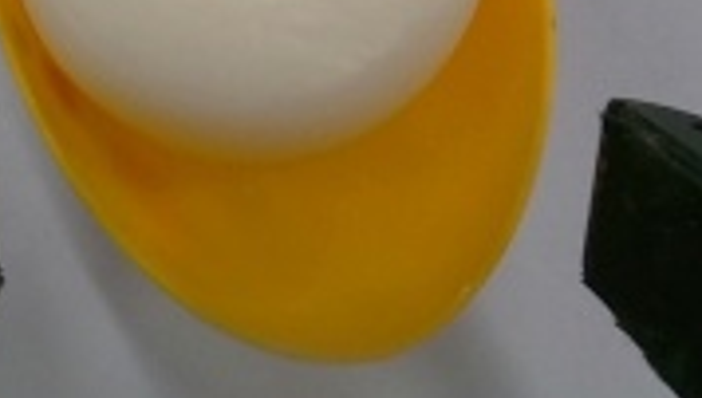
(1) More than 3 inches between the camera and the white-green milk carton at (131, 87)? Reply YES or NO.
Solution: not found
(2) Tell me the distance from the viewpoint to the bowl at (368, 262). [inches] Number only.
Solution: 4.6
